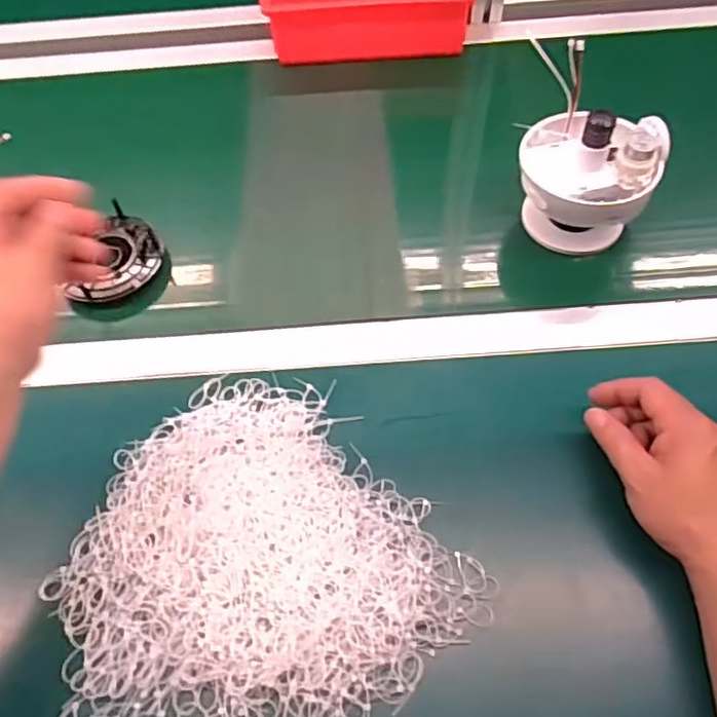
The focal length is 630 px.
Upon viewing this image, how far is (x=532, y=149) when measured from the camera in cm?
54.7

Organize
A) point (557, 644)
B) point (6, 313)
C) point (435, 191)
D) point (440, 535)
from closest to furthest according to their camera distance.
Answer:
point (6, 313) < point (557, 644) < point (440, 535) < point (435, 191)

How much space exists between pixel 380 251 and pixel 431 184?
0.479 m

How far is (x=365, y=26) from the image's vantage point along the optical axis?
70.2 centimetres

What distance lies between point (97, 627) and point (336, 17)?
0.638m

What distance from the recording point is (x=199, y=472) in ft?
1.492

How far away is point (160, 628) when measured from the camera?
0.413m

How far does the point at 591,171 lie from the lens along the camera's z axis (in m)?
0.529

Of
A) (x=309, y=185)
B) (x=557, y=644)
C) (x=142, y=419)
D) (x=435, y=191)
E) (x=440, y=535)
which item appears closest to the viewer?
(x=557, y=644)

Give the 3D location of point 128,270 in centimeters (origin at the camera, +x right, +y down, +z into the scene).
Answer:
(-20.7, -7.9, 56.9)

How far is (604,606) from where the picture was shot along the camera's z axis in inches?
16.04

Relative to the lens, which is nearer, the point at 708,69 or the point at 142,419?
the point at 142,419

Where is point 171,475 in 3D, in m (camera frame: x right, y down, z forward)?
(-0.136, 0.085, 0.458)

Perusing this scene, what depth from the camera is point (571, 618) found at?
1.345ft

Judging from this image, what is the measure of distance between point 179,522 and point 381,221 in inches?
13.04

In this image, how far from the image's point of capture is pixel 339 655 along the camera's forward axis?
39.5cm

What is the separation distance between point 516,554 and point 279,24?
0.610 m

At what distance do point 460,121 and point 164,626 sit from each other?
76.3 cm

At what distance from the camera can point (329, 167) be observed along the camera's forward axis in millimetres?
655

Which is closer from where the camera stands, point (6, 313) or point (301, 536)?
point (6, 313)

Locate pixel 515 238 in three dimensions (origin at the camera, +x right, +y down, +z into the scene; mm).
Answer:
(151, -115, 607)

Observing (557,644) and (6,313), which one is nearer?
(6,313)

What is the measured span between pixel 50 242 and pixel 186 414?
167 millimetres
